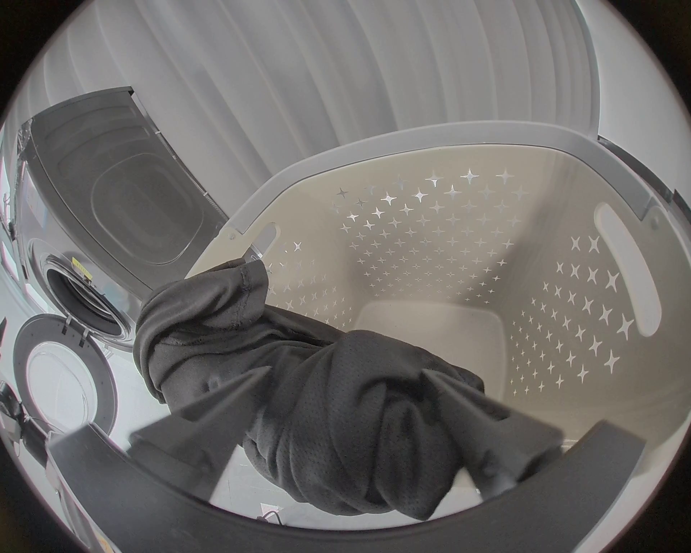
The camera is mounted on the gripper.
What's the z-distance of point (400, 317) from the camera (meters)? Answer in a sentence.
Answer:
In camera coordinates, point (400, 317) has a depth of 0.407 metres.
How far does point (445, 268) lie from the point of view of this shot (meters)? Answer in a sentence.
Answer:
Point (445, 268) sits 0.292 metres from the camera.
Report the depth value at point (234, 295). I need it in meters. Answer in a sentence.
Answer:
The z-distance from the camera to point (234, 295) is 0.112 metres.
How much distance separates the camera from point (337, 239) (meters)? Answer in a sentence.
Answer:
The distance from the camera to point (337, 239) is 0.313 metres.
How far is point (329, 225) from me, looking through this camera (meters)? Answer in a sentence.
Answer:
As far as I can tell, point (329, 225) is 0.292 metres from the camera.
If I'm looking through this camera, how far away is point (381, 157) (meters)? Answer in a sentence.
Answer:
Point (381, 157) lies at roughly 0.188 metres from the camera.
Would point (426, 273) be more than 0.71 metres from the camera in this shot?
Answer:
no
